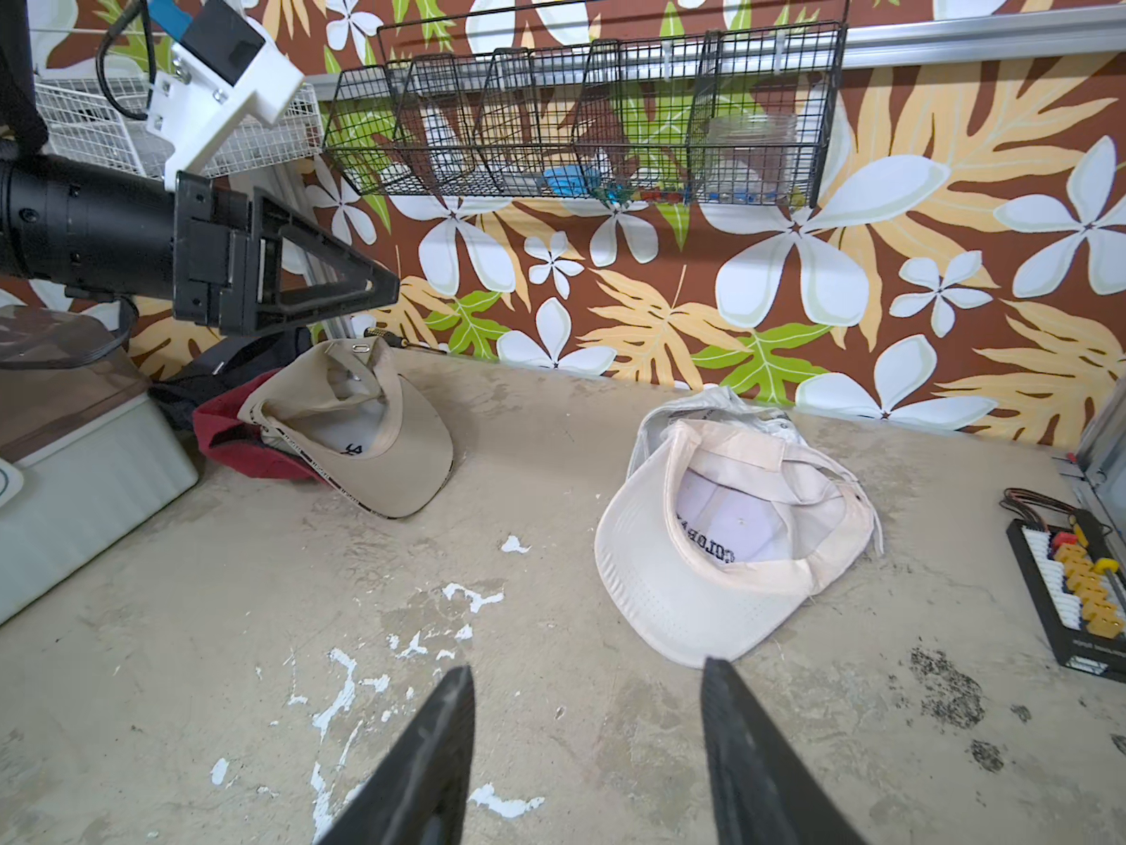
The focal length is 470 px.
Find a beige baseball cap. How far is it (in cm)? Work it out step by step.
Location: (350, 415)
Opposite edges: (290, 364), (446, 478)
Size in the image = sqrt((446 - 290)^2 + (478 - 364)^2) = 193 px
True size: about 21.7 cm
Depth = focal length * true size / size in the image = 470 * 21.7 / 193 = 52.8 cm
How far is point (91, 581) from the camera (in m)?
0.500
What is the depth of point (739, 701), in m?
0.080
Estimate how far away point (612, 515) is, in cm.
41.5
